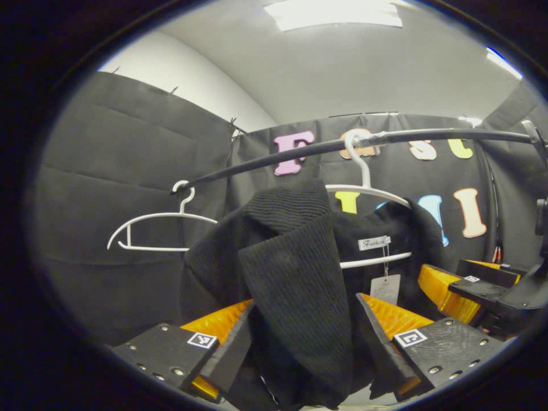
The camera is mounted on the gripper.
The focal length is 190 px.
### does the camera sit more than 15 cm from the black knit garment at x=293, y=268
Return a boolean.
false

### Where in the image do you see a white label, and how far from the camera (in centimetres)?
x=373, y=243, 24 cm

### What's the z-distance of the black rail at x=397, y=138 from the camera, in centimetres?
20

### Work out how far the spot at x=391, y=95 is from the camera's viewpoint. In centimetres, please.
176

### Depth reading at the spot at x=322, y=175, in centimetres?
103

